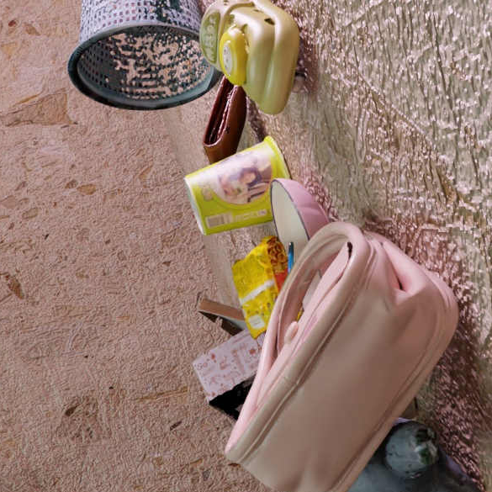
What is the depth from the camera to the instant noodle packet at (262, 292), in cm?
95.4
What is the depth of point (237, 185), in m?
0.93
